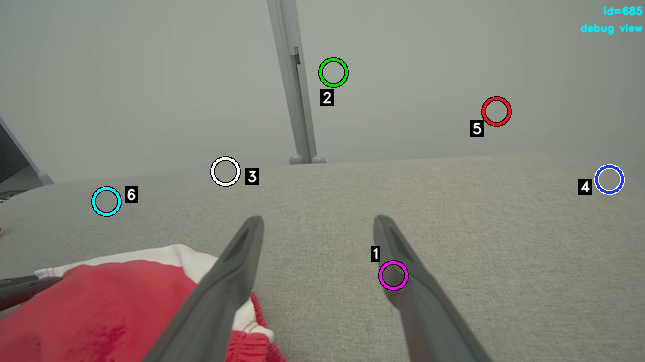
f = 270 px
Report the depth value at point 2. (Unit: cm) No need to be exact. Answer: As far as I can tell, point 2 is 62 cm from the camera.
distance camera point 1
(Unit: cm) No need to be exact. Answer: Looking through the camera, point 1 is about 8 cm away.
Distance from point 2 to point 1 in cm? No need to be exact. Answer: A string stretched from point 1 to point 2 would measure 60 cm.
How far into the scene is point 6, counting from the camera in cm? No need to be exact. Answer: The camera is separated from point 6 by 39 cm.
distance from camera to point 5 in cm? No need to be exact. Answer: From the viewpoint of this photo, point 5 is 61 cm away.
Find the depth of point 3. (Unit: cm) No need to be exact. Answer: From the lens, point 3 is about 44 cm away.
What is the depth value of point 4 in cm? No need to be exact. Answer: Point 4 sits 32 cm from the camera.
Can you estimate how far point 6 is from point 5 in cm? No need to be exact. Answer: Going straight from point 5 to point 6 covers 76 cm.
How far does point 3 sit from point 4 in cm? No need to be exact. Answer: Taking depth into account, point 4 and point 3 are 52 cm apart.
